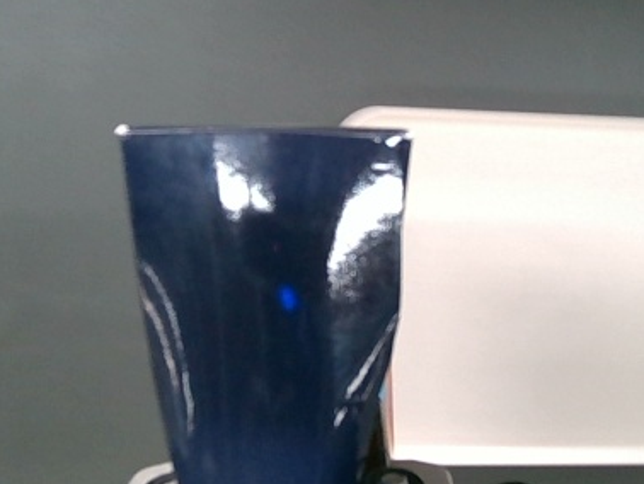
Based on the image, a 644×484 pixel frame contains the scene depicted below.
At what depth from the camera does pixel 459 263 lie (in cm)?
46.9

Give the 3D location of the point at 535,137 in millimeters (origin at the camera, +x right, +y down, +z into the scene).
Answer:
(151, -74, 457)

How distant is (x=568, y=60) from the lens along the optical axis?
17.89 inches

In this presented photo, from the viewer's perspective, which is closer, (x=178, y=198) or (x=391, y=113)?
(x=178, y=198)

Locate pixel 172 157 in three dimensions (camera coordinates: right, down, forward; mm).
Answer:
(-20, -11, 88)

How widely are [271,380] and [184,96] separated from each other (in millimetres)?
378

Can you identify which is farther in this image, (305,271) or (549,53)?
(549,53)

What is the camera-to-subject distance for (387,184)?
0.089 metres

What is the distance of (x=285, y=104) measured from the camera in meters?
0.446

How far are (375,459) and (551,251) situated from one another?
0.378 m

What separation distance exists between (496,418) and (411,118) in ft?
0.747

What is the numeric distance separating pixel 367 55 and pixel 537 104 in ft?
0.413

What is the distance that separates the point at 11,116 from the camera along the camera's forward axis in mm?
439

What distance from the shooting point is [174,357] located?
9.2 centimetres

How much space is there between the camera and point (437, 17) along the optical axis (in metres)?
0.444

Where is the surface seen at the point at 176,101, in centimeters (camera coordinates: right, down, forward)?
(-9.7, -9.5, 44.2)

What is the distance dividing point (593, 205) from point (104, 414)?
1.244 ft

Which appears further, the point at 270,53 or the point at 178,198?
the point at 270,53

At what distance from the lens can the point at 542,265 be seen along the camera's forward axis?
1.551ft

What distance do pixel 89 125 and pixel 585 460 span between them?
0.432 m

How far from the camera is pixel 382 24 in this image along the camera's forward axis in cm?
44.2
